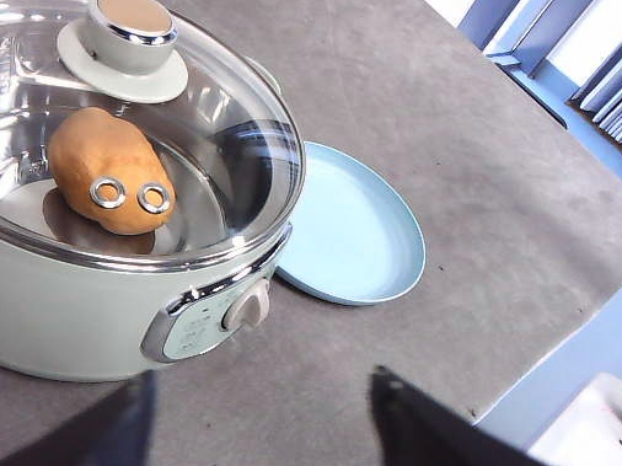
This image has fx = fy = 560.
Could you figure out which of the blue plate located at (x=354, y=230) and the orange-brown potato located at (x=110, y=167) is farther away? blue plate
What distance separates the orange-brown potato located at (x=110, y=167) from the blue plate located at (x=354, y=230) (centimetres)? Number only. 27.8
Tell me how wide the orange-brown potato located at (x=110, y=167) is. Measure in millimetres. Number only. 94
